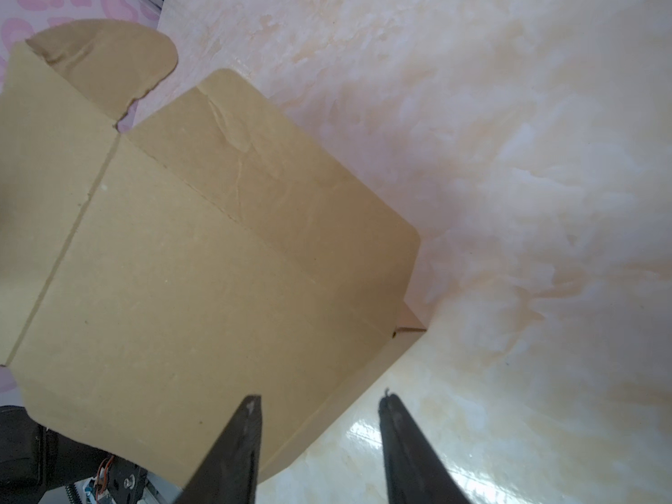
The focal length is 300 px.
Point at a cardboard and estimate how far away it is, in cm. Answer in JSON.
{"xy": [174, 267], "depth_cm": 13.7}
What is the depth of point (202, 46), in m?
0.484
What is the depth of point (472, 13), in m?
0.218
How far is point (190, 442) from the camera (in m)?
0.175
